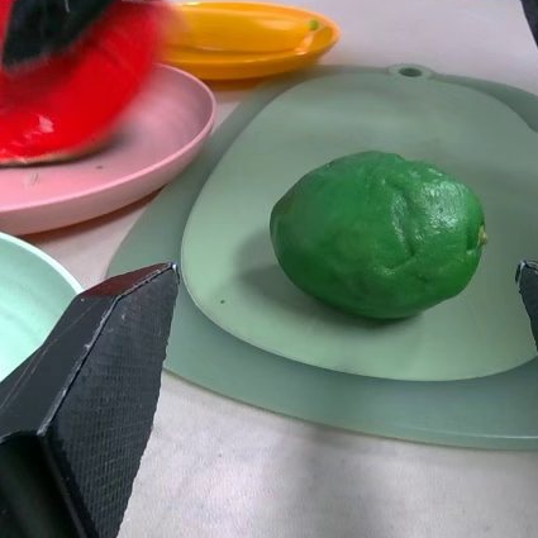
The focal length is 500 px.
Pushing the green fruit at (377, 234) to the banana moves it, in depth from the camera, farther
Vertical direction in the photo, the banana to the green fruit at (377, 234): down.
